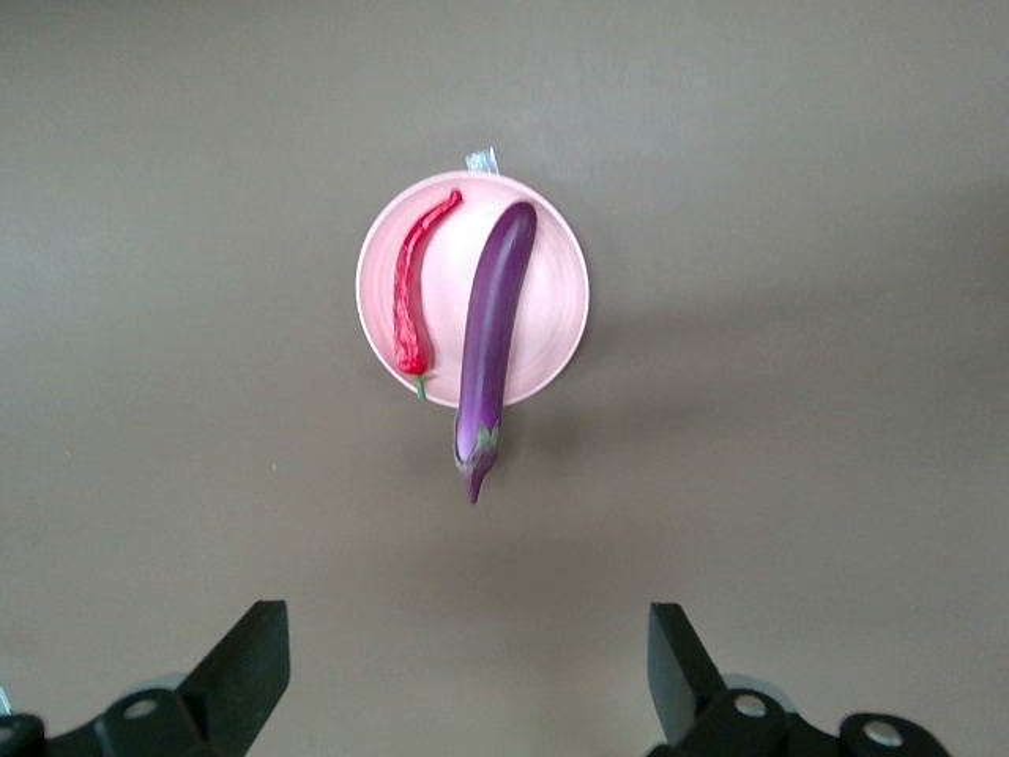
**Tell me the width of the purple eggplant at (498, 276) in the real world. Answer in a sentence.**
The breadth of the purple eggplant at (498, 276) is about 3.6cm.

**Quick question, how long is the purple eggplant at (498, 276)? Answer in a sentence.**
At full length, the purple eggplant at (498, 276) measures close to 23.2cm.

